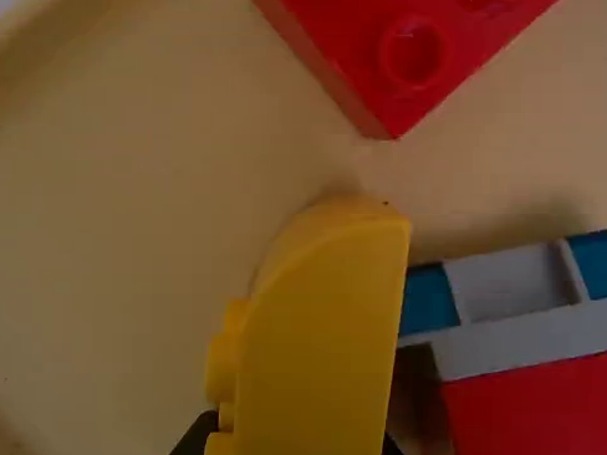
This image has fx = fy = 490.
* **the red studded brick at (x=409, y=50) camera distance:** 6.8 cm
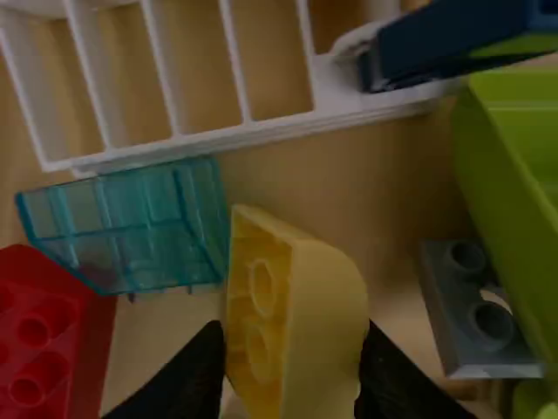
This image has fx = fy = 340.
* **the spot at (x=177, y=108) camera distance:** 8.5 cm
